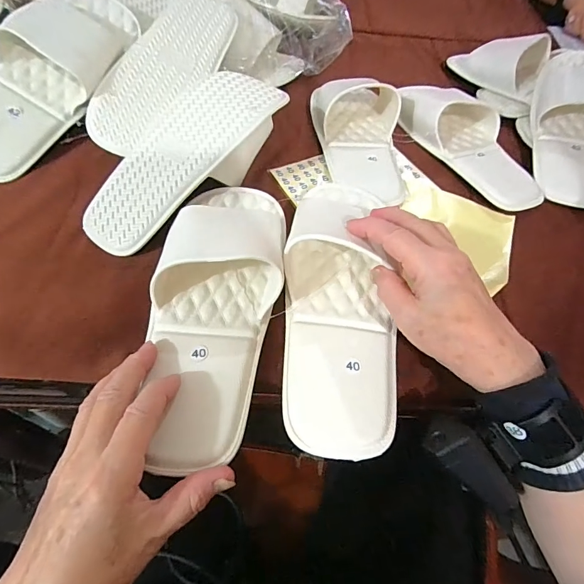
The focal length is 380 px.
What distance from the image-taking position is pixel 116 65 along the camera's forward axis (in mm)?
404

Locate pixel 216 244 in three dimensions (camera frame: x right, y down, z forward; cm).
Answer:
(-5.8, -3.7, 29.1)

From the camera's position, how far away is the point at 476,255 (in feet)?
1.22

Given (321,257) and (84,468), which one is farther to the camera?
(321,257)

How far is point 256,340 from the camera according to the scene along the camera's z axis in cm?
29.4

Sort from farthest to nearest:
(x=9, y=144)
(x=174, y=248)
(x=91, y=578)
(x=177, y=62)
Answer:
(x=177, y=62), (x=9, y=144), (x=174, y=248), (x=91, y=578)

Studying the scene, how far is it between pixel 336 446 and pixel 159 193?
10.20 inches

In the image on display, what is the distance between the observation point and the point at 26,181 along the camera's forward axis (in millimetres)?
381

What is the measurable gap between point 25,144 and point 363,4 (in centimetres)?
62.5

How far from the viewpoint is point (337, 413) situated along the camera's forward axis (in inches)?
10.44

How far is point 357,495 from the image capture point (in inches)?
20.69

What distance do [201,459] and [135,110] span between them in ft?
1.17

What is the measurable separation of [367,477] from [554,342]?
321mm

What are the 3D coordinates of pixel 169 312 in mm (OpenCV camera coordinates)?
(-97, 16, 300)

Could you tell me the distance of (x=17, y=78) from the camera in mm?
390

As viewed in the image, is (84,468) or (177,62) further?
(177,62)

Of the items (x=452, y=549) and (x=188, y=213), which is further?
(x=452, y=549)

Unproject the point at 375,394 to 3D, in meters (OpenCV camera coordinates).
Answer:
(0.061, 0.074, 0.273)

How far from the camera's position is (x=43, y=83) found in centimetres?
39.8

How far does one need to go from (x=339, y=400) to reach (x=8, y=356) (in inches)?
9.81

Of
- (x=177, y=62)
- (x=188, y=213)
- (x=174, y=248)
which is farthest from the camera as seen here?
(x=177, y=62)

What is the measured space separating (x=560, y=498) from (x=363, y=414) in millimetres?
135

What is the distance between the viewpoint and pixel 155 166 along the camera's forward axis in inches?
13.81
